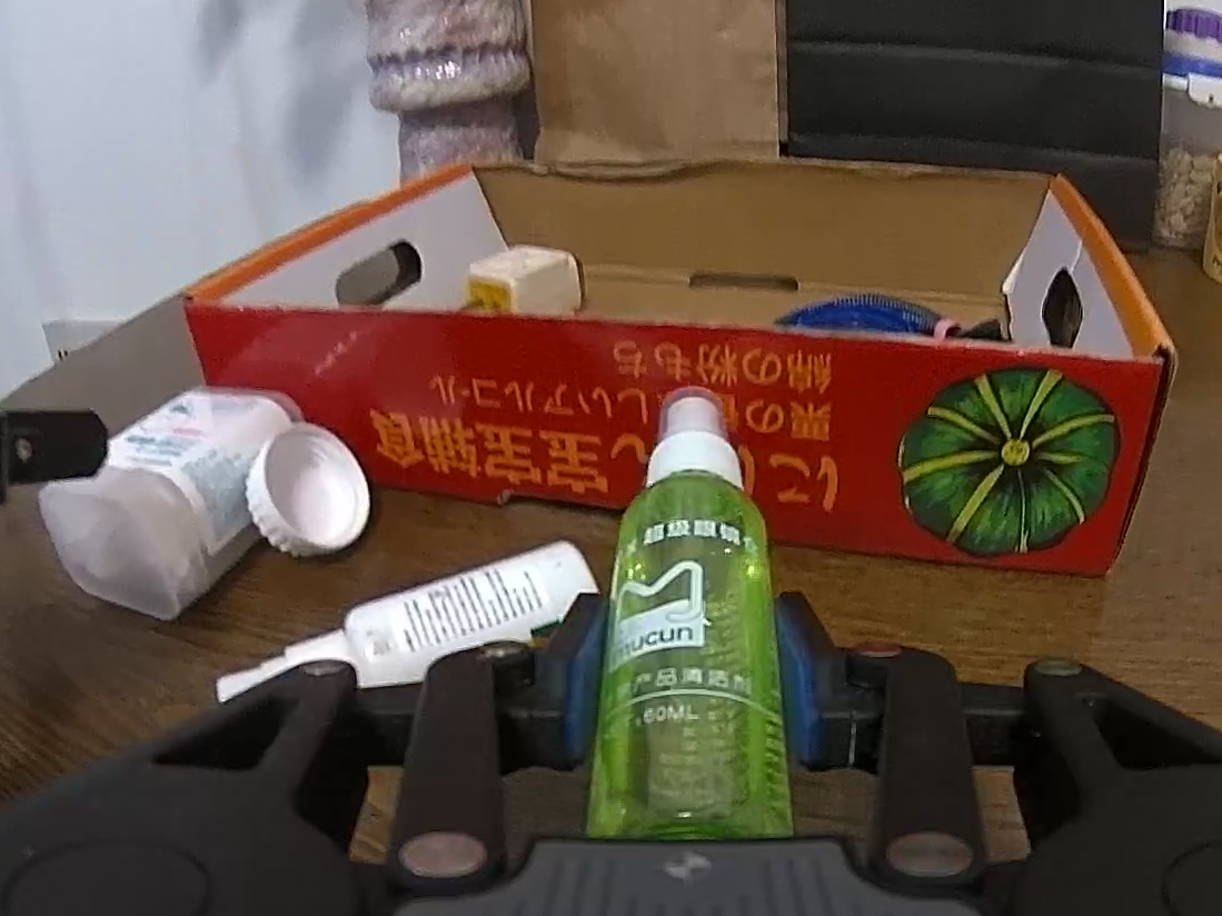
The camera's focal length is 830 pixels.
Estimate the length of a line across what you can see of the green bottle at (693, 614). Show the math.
Physical span ≈ 2.6 cm
Edge pixels: (608, 614), (773, 614)
Span in the image = 773 - 608 = 165 px
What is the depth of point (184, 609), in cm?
21.1
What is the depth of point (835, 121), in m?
0.52
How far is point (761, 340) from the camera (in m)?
0.21
